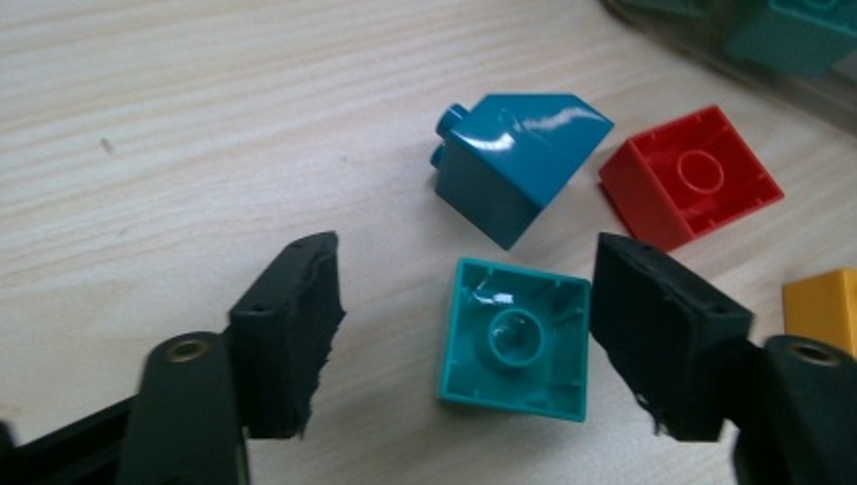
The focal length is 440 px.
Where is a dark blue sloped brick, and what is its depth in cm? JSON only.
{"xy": [516, 164], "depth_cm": 10.2}
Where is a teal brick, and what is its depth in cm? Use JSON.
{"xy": [516, 340], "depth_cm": 10.5}
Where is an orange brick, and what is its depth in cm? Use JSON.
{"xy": [823, 308], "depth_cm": 11.7}
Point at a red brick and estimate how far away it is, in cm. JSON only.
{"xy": [694, 176], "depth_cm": 12.3}
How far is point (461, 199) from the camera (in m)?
0.124
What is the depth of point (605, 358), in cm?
12.1
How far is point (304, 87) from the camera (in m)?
0.142
